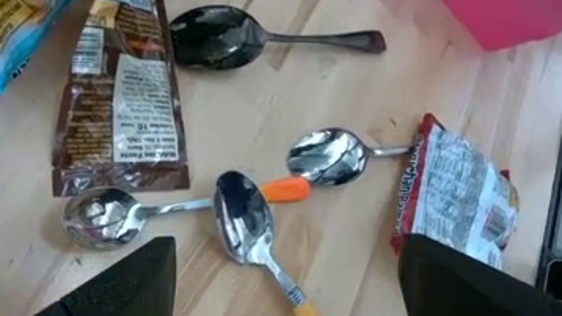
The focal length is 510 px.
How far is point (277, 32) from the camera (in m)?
0.375
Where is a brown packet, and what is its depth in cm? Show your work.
Location: (120, 129)
Opposite edges: (66, 83), (175, 77)
Apparent span = sqrt((175 - 66)**2 + (83 - 77)**2) = 109 px
Physical span ~ 6.6 cm
Distance = focal length * physical span / apparent span = 510 * 6.6 / 109 = 30.9 cm
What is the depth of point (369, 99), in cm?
41.0
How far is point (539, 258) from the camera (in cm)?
48.1
